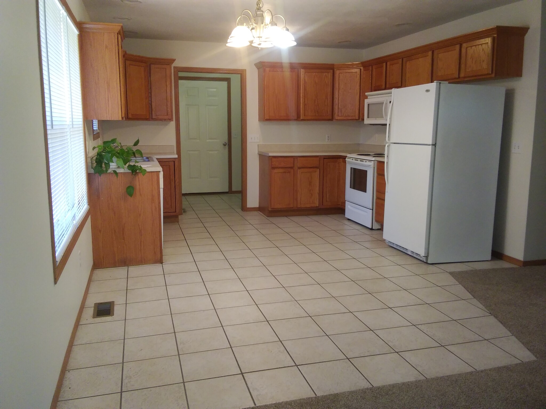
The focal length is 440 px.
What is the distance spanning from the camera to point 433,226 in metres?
4.02

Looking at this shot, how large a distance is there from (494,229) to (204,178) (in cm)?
504

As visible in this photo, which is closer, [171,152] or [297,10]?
[297,10]

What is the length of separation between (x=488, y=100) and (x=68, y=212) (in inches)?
140

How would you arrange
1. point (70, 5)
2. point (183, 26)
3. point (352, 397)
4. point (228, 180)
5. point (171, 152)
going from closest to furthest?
point (352, 397) → point (70, 5) → point (183, 26) → point (171, 152) → point (228, 180)

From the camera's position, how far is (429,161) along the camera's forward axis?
12.9ft

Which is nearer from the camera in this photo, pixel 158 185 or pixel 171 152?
pixel 158 185

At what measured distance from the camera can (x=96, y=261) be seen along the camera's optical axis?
3869 millimetres

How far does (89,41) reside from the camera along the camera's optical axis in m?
3.66

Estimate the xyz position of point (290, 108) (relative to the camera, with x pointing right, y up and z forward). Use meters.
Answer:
(0.24, 1.36, 6.25)

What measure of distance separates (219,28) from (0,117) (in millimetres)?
4187

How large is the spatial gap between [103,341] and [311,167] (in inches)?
164

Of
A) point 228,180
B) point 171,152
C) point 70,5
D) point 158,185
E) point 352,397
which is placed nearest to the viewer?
point 352,397

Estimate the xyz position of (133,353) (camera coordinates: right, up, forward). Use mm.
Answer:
(-772, -822, 2445)

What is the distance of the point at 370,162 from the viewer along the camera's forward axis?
5.33 m

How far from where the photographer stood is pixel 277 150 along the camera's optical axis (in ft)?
21.6

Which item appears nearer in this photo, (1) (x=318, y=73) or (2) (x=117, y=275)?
(2) (x=117, y=275)

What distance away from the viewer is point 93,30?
143 inches

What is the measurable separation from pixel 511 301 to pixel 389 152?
1836mm

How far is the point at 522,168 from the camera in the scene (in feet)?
13.2

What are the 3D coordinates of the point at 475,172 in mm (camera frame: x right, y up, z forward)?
(1854, 291, 4051)

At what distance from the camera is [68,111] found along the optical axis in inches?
116

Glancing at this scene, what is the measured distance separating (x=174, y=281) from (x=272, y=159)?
2854 mm
